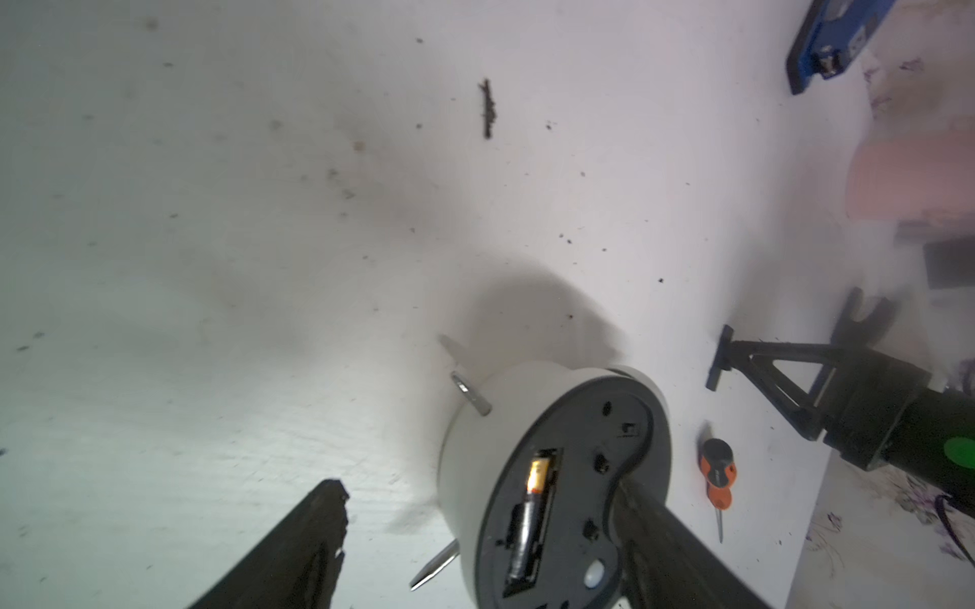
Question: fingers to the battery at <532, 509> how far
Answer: 2.1 in

